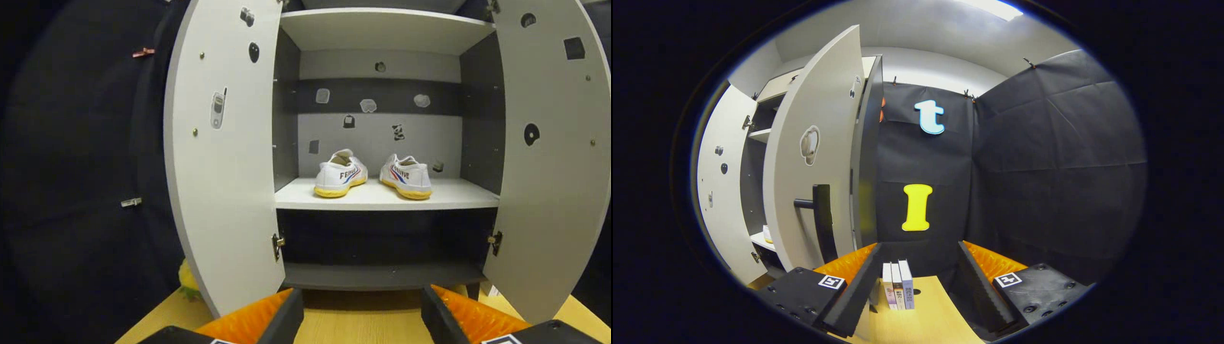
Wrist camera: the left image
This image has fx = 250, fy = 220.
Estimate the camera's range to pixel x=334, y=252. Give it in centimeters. About 59.9 cm.
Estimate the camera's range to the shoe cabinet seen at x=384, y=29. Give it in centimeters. About 47.8 cm.
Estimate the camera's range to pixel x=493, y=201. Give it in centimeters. About 37.7 cm.
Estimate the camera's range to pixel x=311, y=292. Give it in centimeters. About 59.4 cm.
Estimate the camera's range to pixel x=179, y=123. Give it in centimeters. About 21.7 cm.
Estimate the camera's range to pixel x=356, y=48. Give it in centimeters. About 63.6 cm.
